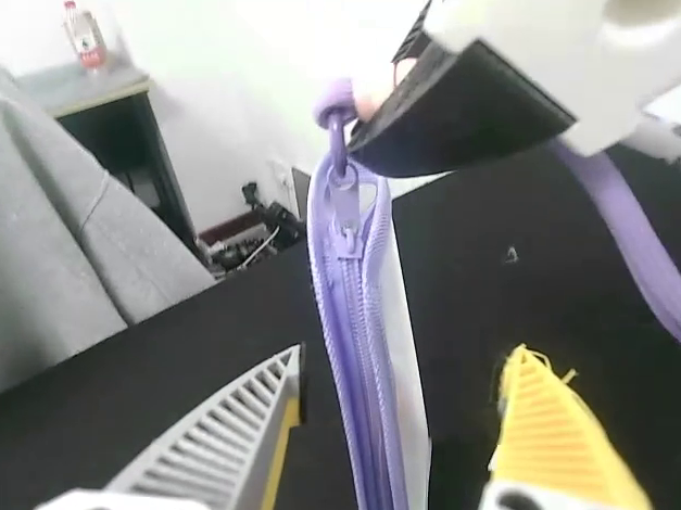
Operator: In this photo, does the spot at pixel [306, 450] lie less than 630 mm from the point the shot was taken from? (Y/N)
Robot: Y
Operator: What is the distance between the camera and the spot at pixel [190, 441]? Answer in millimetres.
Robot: 89 mm
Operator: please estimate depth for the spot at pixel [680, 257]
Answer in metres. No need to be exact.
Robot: 0.44 m
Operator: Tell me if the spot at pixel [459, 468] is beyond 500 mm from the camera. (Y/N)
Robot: N
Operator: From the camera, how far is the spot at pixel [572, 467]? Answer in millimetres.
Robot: 86 mm
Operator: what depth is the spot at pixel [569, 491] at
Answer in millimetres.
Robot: 81 mm
